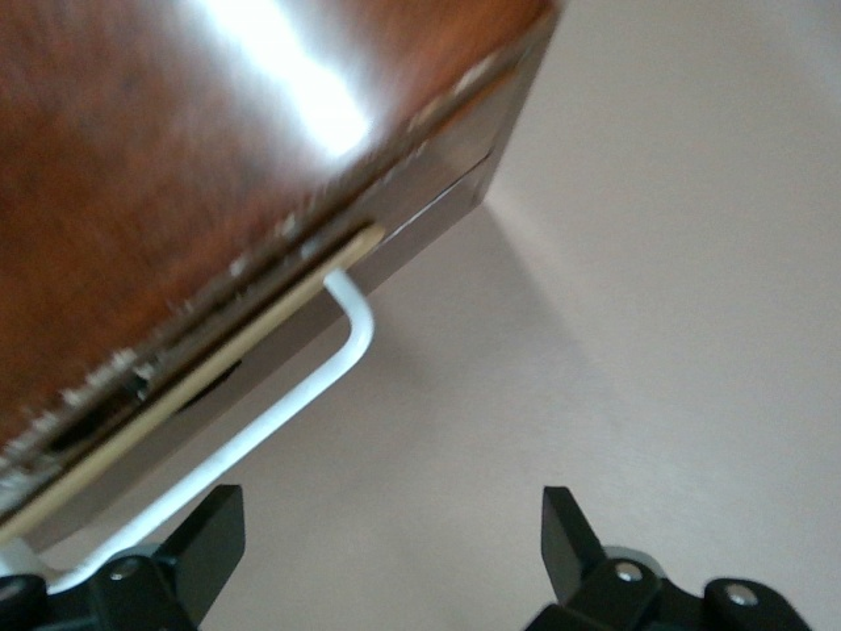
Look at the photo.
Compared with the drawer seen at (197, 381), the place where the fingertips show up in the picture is lower.
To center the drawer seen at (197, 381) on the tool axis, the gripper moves 2.8 inches left and 1.5 inches up.
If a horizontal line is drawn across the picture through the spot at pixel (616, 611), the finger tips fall above it.
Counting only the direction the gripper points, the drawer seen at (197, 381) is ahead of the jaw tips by 0.8 inches.
